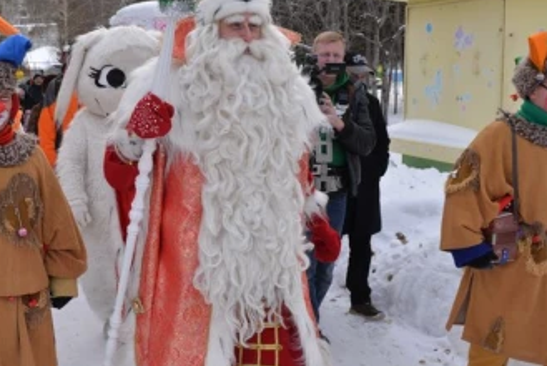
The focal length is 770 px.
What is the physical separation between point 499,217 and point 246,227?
140 centimetres

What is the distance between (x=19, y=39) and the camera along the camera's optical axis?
3203 millimetres

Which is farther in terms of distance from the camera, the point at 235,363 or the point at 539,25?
the point at 539,25

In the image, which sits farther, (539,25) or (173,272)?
(539,25)

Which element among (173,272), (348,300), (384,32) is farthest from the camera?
(384,32)

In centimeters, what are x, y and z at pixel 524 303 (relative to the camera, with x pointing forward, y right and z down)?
(381, 119, 57)

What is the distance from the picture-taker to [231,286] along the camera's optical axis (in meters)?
3.01

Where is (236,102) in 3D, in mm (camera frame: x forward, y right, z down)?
(3041, -146, -319)

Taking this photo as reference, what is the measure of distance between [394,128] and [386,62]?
13.4 metres

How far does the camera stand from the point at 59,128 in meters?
5.31

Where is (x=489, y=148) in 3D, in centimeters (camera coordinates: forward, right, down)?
(384, 104, -17)

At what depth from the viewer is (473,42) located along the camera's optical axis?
24.1 feet

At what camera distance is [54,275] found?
3197mm

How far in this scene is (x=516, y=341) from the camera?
3.81 m

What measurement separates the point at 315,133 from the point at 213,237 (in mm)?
829

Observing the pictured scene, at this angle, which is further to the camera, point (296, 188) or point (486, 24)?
point (486, 24)

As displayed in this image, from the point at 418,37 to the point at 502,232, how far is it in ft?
15.6

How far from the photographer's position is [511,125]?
3.86 m

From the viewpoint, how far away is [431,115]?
26.4 ft

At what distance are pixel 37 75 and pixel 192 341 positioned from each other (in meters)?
6.28

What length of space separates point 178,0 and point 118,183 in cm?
83

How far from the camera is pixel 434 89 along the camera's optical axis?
7936 mm

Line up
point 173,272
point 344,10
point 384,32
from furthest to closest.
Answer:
point 384,32, point 344,10, point 173,272
